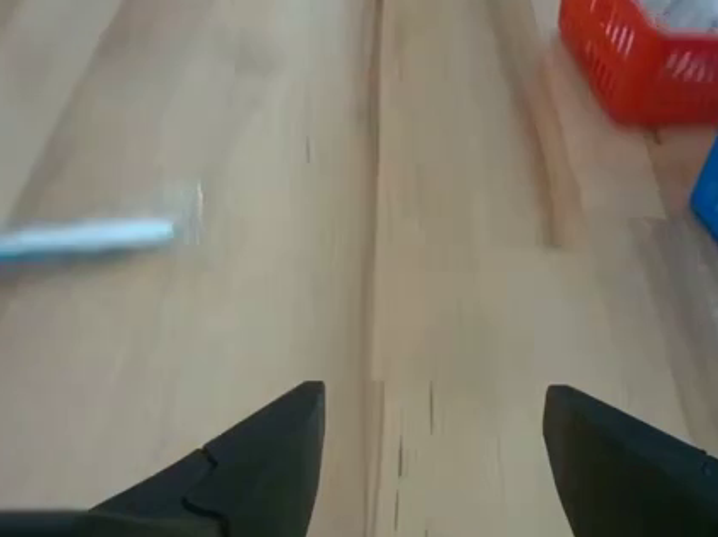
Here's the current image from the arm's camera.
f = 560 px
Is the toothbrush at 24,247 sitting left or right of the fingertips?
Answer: left
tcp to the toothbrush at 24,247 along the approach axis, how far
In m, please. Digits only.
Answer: 0.088
